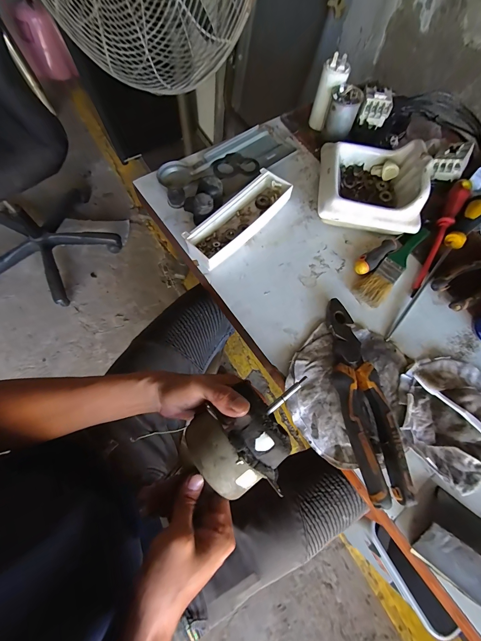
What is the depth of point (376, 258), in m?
0.402
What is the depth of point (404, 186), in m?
0.393
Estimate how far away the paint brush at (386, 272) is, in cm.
40.9
